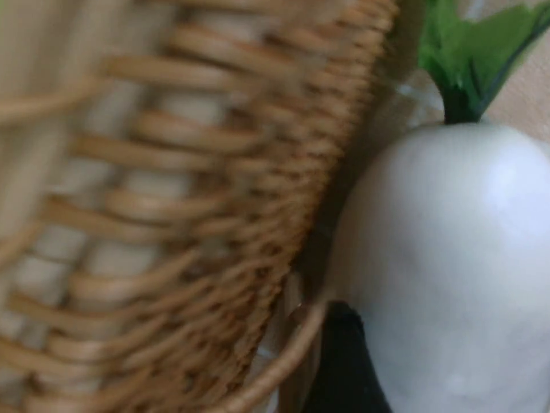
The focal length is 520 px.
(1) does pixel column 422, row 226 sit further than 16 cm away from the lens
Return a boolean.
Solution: false
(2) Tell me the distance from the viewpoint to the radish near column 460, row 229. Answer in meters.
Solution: 0.096 m
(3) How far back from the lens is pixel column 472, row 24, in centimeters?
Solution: 11.2 cm
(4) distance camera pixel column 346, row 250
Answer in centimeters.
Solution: 11.3 cm
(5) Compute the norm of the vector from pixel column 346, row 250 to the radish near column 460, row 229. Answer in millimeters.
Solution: 26 mm
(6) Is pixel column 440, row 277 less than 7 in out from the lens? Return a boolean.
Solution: true
